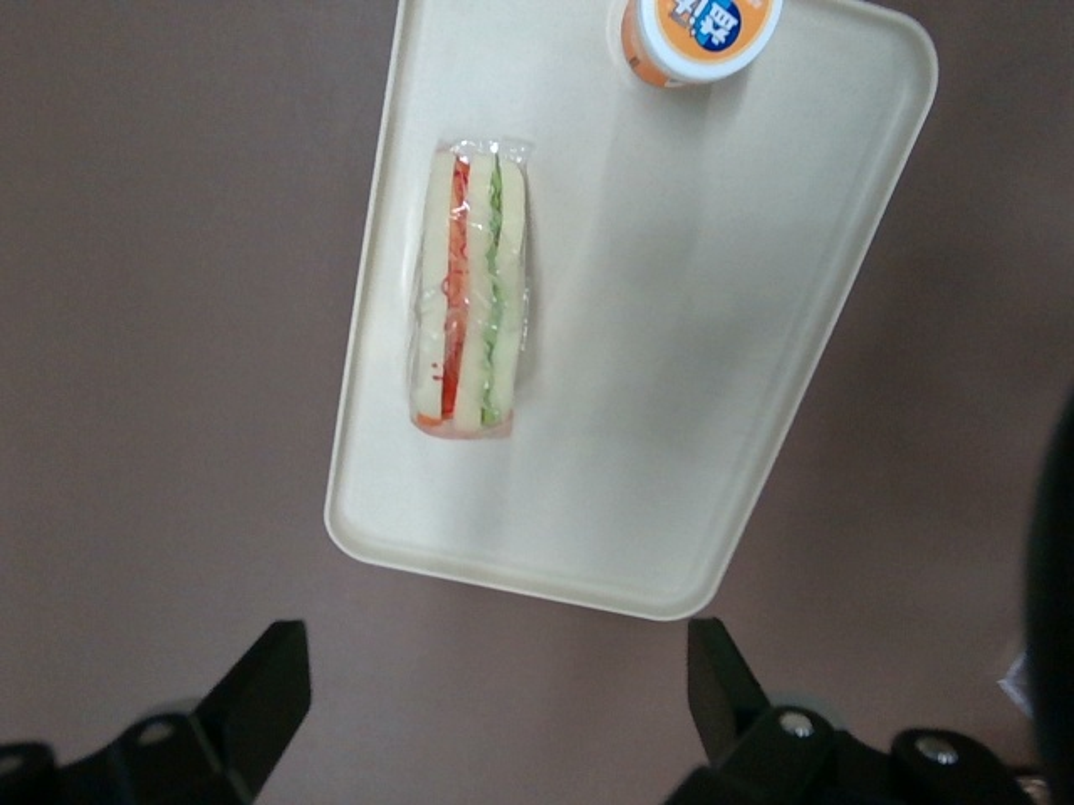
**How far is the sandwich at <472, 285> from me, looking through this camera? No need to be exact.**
It's roughly 0.30 metres from the lens.

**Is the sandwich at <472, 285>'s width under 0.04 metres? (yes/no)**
no

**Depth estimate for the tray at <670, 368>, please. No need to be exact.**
Maybe 0.38 metres.

